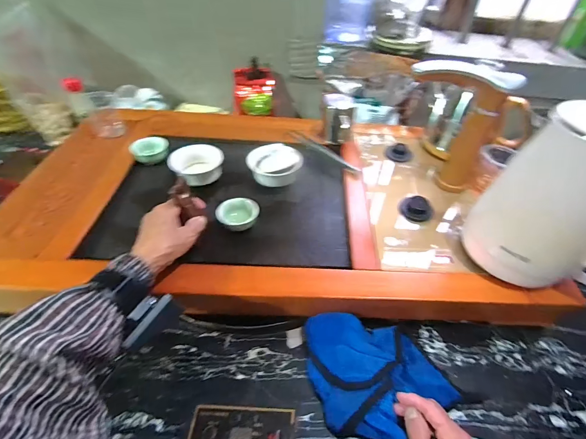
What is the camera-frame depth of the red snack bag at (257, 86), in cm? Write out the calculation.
Edges: (254, 56), (254, 115)
Actual size across the line of sight ~ 14.3 cm
Apparent size = 115 - 56 = 59 px
Focal length ~ 300 px
Depth = focal length * actual size / apparent size = 300 * 14.3 / 59 = 72.7 cm
